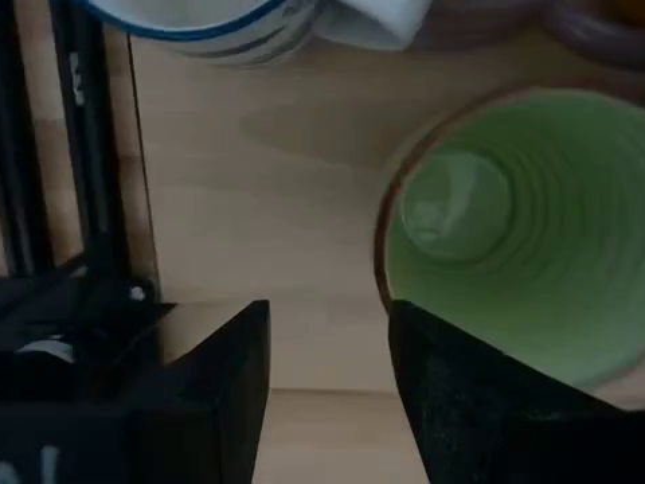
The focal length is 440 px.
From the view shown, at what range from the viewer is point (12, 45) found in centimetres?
24.4

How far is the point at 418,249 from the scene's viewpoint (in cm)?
22.0

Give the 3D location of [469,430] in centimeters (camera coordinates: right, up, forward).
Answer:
(2.3, -3.0, 7.0)

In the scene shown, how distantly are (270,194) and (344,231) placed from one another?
42 mm

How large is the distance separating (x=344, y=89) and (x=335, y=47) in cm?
1.9

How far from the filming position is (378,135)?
211mm

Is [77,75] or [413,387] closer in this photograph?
[413,387]

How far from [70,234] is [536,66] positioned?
0.281 m

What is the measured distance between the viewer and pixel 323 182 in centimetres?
21.7

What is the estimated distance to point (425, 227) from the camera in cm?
21.9

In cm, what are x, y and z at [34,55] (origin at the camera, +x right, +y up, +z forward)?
(-17.3, 11.2, 25.0)

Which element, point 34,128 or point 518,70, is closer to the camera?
point 518,70

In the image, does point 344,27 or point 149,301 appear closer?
point 344,27

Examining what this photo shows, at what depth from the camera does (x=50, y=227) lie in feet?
0.896

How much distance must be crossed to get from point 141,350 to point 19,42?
0.200 metres

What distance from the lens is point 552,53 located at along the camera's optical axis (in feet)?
0.659

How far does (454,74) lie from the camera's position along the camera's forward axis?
204 mm
